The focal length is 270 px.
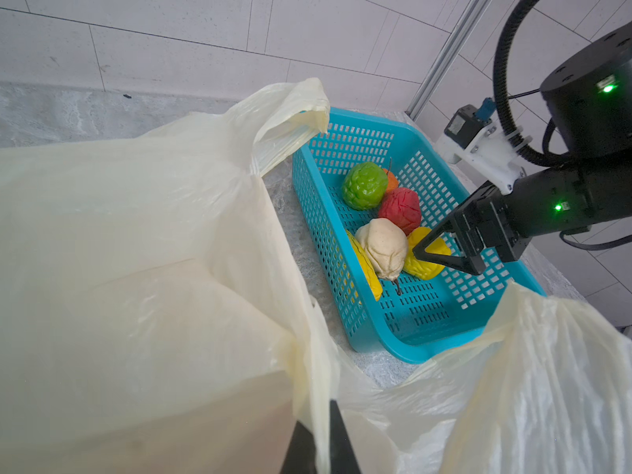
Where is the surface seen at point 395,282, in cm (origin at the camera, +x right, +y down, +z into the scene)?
(12.7, 6.9, 41.6)

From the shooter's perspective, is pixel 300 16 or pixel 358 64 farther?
pixel 358 64

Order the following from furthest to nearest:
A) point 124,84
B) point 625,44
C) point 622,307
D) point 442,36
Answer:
1. point 442,36
2. point 622,307
3. point 124,84
4. point 625,44

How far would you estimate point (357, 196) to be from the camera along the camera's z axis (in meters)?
0.474

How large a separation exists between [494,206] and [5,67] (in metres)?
0.657

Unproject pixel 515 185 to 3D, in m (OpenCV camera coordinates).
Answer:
(0.194, -0.046, 0.258)

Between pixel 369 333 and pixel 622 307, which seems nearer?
pixel 369 333

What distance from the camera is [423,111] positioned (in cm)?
87.2

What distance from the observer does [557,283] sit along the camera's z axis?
22.87 inches

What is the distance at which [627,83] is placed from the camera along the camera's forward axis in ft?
0.569

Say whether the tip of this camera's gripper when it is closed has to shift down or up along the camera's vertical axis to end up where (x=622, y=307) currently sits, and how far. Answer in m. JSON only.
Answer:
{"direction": "down", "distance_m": 0.088}

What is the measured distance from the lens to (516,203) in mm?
257

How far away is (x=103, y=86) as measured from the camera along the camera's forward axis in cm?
44.7

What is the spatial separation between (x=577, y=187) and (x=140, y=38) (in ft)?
1.966

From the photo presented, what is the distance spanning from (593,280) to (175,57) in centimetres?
96.9

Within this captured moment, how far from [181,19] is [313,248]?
0.409 meters

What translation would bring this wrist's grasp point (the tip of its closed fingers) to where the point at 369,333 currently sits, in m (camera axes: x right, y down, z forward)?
(0.060, 0.045, 0.194)

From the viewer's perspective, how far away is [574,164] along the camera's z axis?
22.0 centimetres

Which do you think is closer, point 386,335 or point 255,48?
point 386,335

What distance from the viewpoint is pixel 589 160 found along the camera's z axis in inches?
8.28

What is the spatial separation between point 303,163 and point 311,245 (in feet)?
0.373

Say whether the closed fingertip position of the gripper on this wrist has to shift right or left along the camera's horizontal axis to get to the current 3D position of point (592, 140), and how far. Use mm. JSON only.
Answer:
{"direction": "right", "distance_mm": 205}

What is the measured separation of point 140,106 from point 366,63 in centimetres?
50.6

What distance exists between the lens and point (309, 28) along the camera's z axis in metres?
0.546

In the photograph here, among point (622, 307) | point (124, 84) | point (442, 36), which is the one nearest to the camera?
point (124, 84)

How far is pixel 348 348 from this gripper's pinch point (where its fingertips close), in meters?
0.256

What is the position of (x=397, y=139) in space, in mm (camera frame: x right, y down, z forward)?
(159, -175, 520)
